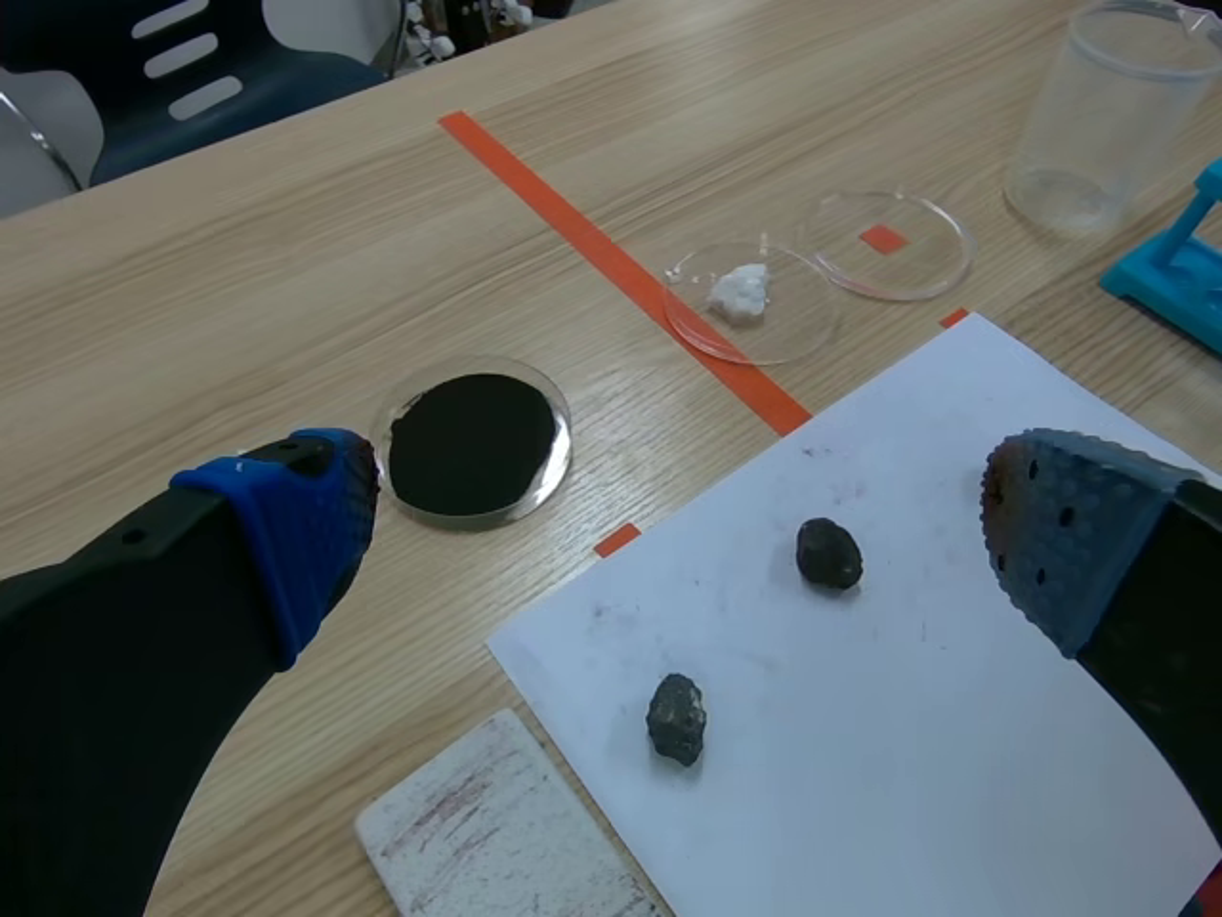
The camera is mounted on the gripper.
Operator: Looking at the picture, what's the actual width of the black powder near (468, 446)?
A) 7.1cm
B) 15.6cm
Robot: A
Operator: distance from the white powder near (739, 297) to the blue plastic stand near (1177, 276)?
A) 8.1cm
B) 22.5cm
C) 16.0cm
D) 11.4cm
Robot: B
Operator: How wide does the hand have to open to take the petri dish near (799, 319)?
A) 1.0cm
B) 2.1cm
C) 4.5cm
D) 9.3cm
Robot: D
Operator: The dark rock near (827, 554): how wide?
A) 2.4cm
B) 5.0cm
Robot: A
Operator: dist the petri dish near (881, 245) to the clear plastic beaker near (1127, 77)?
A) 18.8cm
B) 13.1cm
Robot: B
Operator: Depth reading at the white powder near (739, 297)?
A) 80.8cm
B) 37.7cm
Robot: B
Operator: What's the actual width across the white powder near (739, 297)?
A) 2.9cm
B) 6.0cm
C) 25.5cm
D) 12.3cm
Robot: A
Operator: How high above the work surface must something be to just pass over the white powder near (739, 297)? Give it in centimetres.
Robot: 1.5cm
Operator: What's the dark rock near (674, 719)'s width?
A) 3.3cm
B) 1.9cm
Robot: B
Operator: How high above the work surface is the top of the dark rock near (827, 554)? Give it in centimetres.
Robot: 1.7cm
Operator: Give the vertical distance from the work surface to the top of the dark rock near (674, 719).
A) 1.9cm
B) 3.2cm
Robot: A
